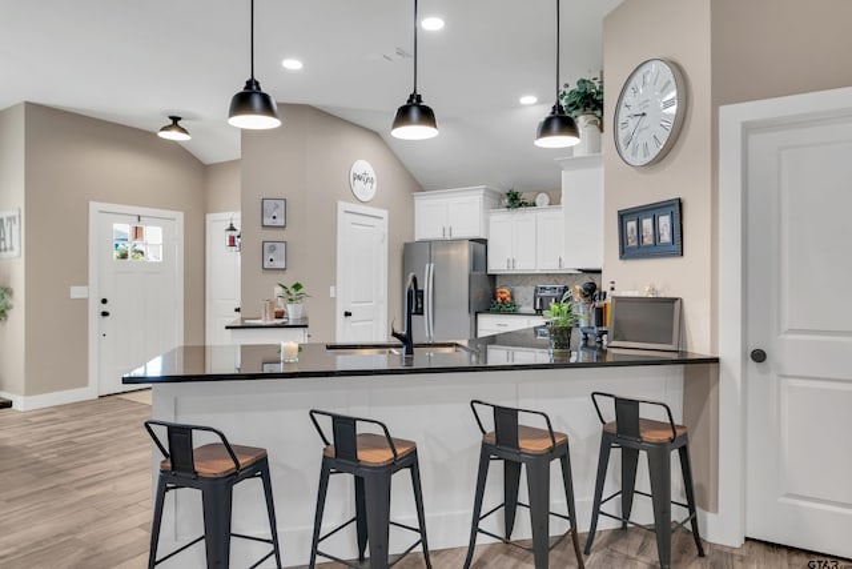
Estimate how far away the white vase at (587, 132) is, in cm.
364.5
